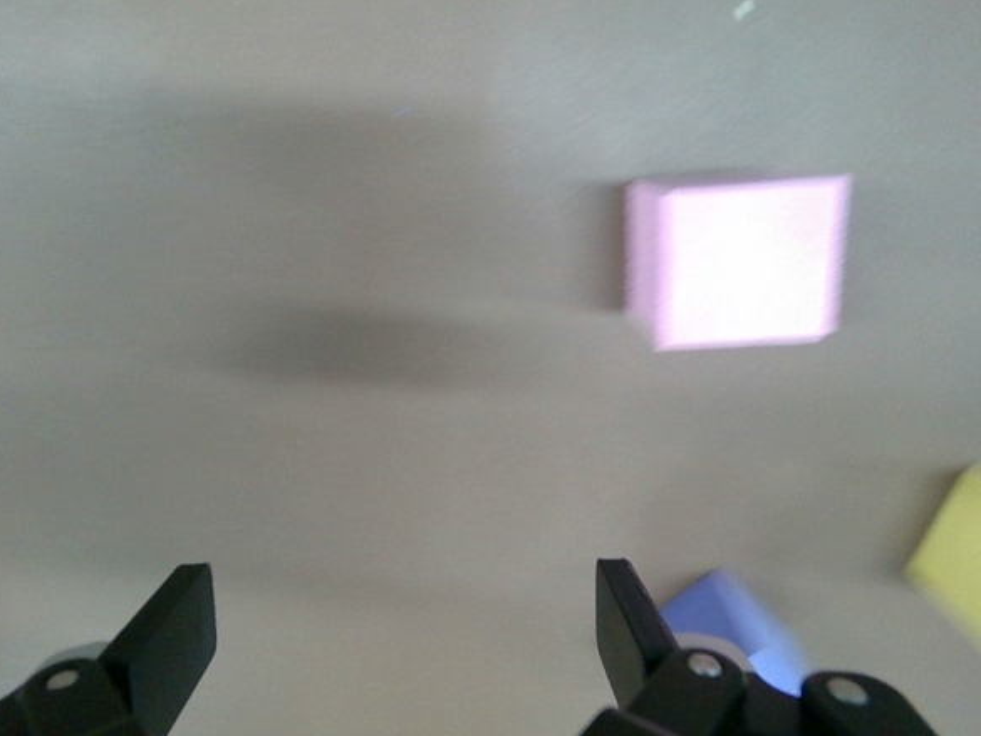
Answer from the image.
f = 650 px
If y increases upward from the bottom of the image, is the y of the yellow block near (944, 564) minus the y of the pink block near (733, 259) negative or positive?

Negative.

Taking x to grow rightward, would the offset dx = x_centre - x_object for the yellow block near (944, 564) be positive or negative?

Negative.

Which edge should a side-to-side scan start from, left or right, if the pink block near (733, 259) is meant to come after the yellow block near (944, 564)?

Right.

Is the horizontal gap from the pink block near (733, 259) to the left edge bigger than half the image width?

Yes.

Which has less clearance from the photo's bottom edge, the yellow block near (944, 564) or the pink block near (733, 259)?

The yellow block.

